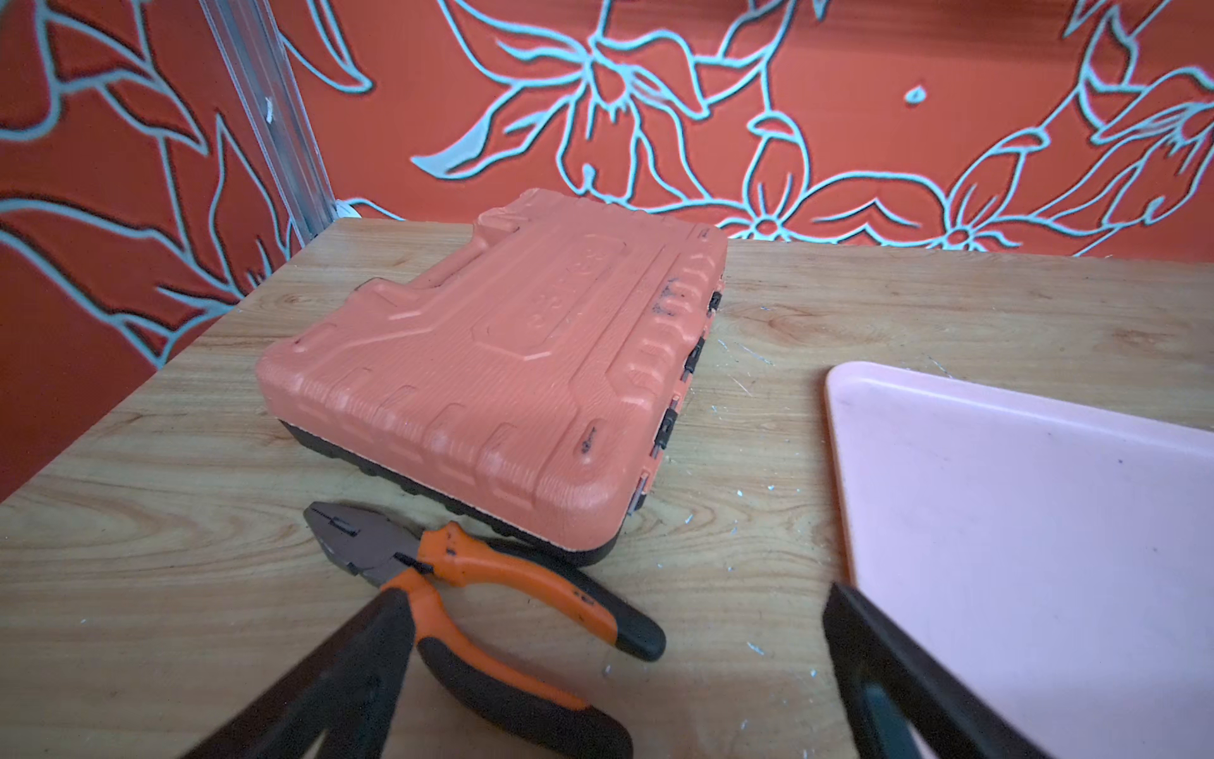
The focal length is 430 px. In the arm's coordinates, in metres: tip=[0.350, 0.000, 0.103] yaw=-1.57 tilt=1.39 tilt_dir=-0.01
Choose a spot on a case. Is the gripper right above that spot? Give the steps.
Case: at (495, 381)
Spot straight below the gripper: (605, 722)
Gap right in the picture ≈ -0.055 m
Gap up in the picture ≈ 0.112 m
Picture right, in the arm's axes = (cos(yaw), sin(yaw)) = (cos(-1.57), sin(-1.57)) = (0.001, -1.000)
Picture up, in the arm's axes = (-sin(yaw), cos(yaw)) = (1.000, 0.001)
Move = gap right * picture right + gap up * picture up = -0.055 * (0.001, -1.000) + 0.112 * (1.000, 0.001) = (0.112, 0.055) m
Goal = tip + move = (0.350, 0.000) + (0.112, 0.055) = (0.462, 0.055) m
Length of the move = sqrt(0.112^2 + 0.055^2) = 0.125 m
Lined up (within 0.02 m)? 0.125 >= 0.02, so no
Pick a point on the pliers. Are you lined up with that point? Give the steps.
Pliers: at (381, 551)
Spot straight below the gripper: (605, 722)
Gap right in the picture ≈ -0.097 m
Gap up in the picture ≈ 0.056 m
Picture right, in the arm's axes = (cos(yaw), sin(yaw)) = (cos(-1.57), sin(-1.57)) = (0.001, -1.000)
Picture up, in the arm's axes = (-sin(yaw), cos(yaw)) = (1.000, 0.001)
Move = gap right * picture right + gap up * picture up = -0.097 * (0.001, -1.000) + 0.056 * (1.000, 0.001) = (0.056, 0.097) m
Goal = tip + move = (0.350, 0.000) + (0.056, 0.097) = (0.406, 0.097) m
Length of the move = sqrt(0.056^2 + 0.097^2) = 0.112 m
Lined up (within 0.02 m)? 0.112 >= 0.02, so no
